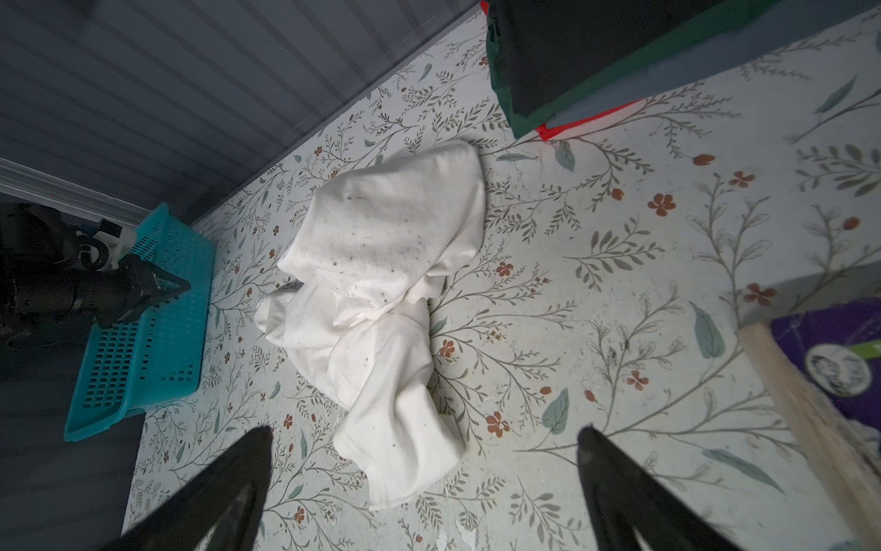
### If a curtain were drawn across the photo starting from the right edge, would the fabric @ (x=790, y=19) be hidden before the centre is? Format: JSON
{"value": "yes"}

### Suppose the fabric @ (x=790, y=19) and a cup placed at the exact middle of the image trade positions. Which way does the cup travel, left or right? Format: JSON
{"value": "right"}

